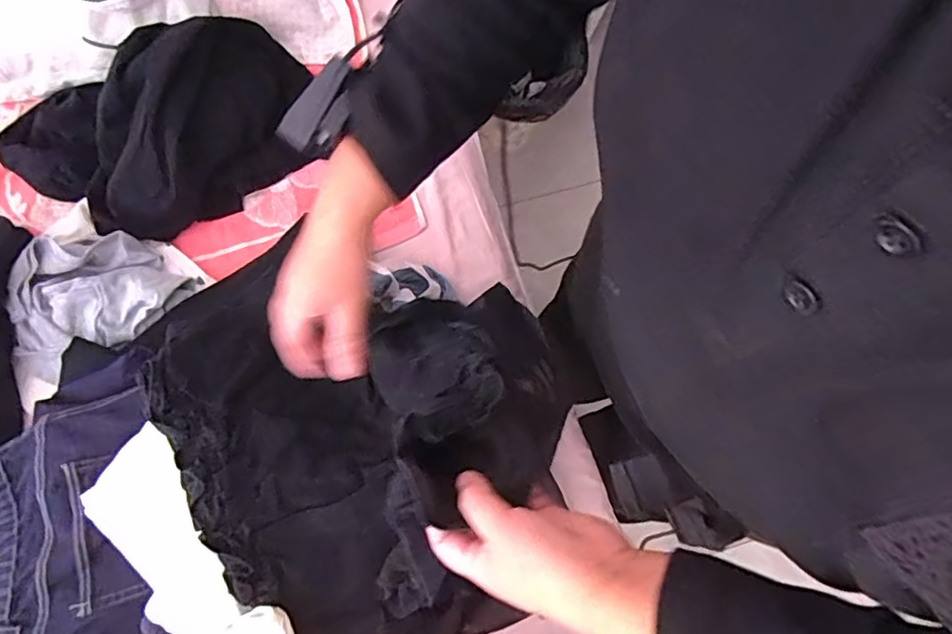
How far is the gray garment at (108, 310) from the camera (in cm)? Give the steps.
Opposite edges: (20, 395), (204, 272)
True size ≈ 28.5 cm
Apparent size = √((204 - 20)² + (395 - 272)²) = 221 px
Focal length ≈ 600 px
Distance from the camera = focal length · true size / apparent size = 600 · 28.5 / 221 = 77.4 cm
